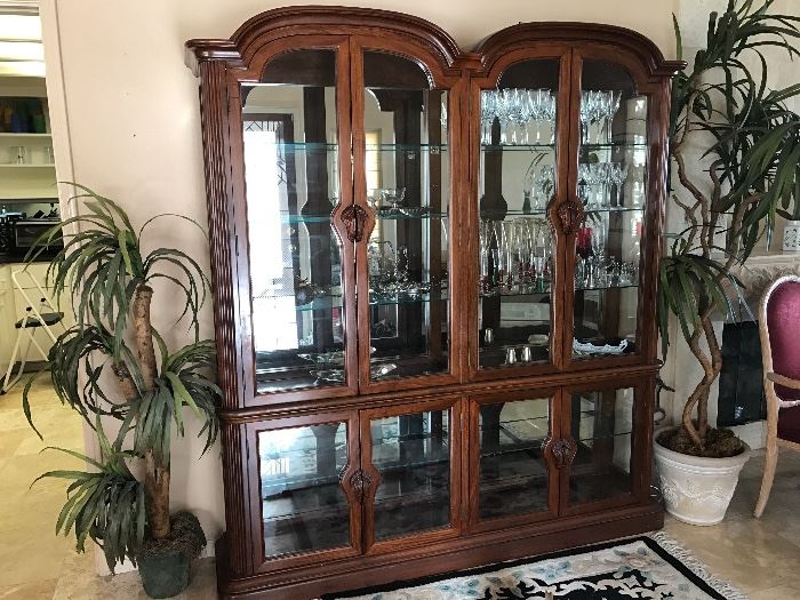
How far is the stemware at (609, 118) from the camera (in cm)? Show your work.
Opposite edges: (610, 90), (611, 142)
Actual span ≈ 20.1 cm
Span in pixels = √((611 - 610)² + (142 - 90)²) = 52 px
Focal length ≈ 630 px
Distance = focal length × actual span / span in pixels = 630 × 20.1 / 52 = 243.5 cm
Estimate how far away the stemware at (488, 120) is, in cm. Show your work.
Opposite edges: (489, 90), (489, 144)
Actual span ≈ 19.7 cm
Span in pixels = 144 - 90 = 54 px
Distance = focal length × actual span / span in pixels = 630 × 19.7 / 54 = 229.8 cm
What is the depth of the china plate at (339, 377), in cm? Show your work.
Opposite edges: (316, 377), (395, 370)
Actual span ≈ 28.2 cm
Span in pixels = √((395 - 316)² + (377 - 370)²) = 79 px
Distance = focal length × actual span / span in pixels = 630 × 28.2 / 79 = 224.9 cm
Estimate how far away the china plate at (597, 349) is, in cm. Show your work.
Opposite edges: (572, 347), (627, 347)
Actual span ≈ 22.4 cm
Span in pixels = 627 - 572 = 55 px
Distance = focal length × actual span / span in pixels = 630 × 22.4 / 55 = 256.6 cm
